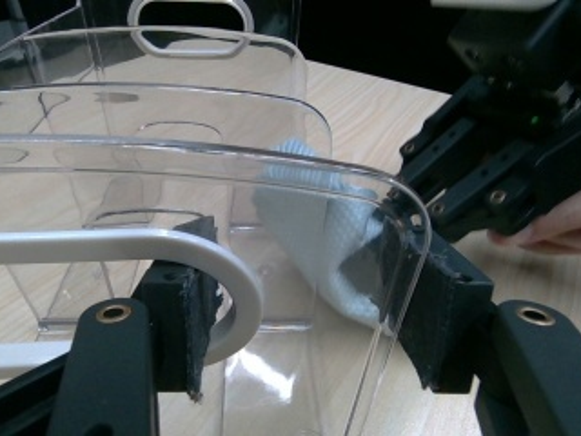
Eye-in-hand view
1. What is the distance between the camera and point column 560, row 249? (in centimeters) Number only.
22.1
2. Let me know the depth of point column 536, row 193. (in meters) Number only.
0.159
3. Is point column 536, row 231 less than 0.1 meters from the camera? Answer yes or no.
no
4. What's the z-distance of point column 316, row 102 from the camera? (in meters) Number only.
0.454
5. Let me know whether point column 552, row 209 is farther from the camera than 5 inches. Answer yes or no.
yes
